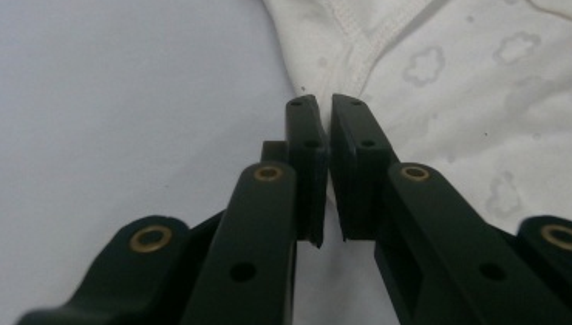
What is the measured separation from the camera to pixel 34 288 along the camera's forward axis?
10.3cm

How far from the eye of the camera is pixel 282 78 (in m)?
0.122

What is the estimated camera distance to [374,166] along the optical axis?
0.081 metres

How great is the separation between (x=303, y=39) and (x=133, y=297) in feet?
0.307

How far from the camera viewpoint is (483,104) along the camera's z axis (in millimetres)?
120

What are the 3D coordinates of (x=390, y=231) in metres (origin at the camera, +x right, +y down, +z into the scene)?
(0.025, 0.017, 0.080)

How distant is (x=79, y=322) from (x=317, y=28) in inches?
4.16

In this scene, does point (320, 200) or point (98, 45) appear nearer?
point (320, 200)

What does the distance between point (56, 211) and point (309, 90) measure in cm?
9.0

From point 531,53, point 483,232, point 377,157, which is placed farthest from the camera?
point 531,53

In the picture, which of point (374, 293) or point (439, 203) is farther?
point (374, 293)

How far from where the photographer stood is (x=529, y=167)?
115 millimetres

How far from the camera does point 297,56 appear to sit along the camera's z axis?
0.114 metres

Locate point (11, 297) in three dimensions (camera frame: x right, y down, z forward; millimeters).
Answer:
(-80, 40, 102)

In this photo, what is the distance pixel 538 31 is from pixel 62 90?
0.595 feet

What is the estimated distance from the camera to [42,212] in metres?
0.109

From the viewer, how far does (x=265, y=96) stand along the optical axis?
0.122 meters

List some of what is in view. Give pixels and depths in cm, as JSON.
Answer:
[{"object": "garment", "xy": [473, 87], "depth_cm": 12.2}]
